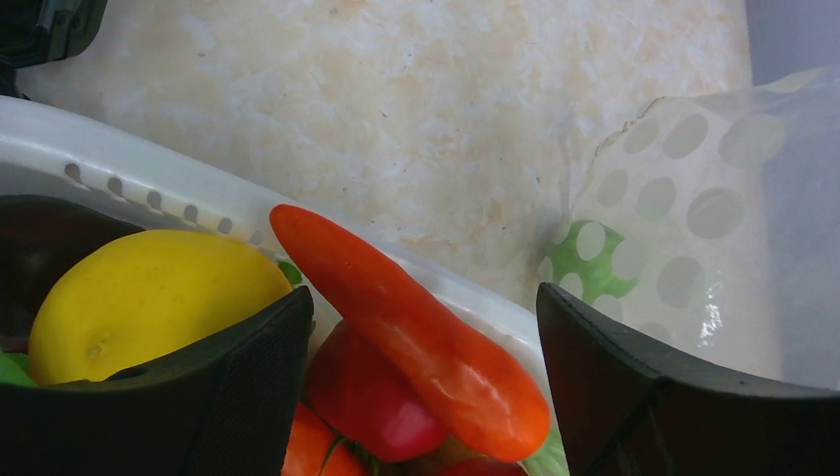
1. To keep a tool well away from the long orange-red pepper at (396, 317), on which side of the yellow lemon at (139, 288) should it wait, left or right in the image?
Left.
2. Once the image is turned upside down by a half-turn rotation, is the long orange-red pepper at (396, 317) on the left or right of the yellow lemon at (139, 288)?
Left.
